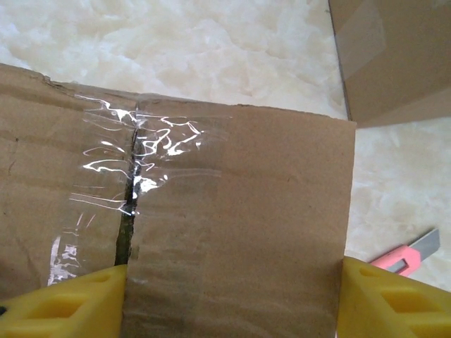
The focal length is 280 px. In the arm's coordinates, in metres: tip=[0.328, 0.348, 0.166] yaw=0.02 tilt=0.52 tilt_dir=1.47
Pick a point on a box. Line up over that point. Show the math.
Box: pixel (223, 200)
Going straight down, the gripper lands at: (227, 276)
Offset right in the picture ≈ -0.002 m
Offset up in the picture ≈ 0.026 m
Picture right, in the arm's axes = (cos(yaw), sin(yaw)) = (cos(0.02), sin(0.02)) = (1.000, 0.020)
Picture up, in the arm's axes = (-sin(yaw), cos(yaw)) = (-0.020, 1.000)
Move = offset right × picture right + offset up × picture up = -0.002 × (1.000, 0.020) + 0.026 × (-0.020, 1.000) = (-0.003, 0.026) m
Target = tip + move = (0.328, 0.348) + (-0.003, 0.026) = (0.325, 0.374) m
Distance to move = √((-0.003)² + 0.026²) = 0.026 m
Already lined up (within 0.02 m)? 0.026 ≥ 0.02, so no
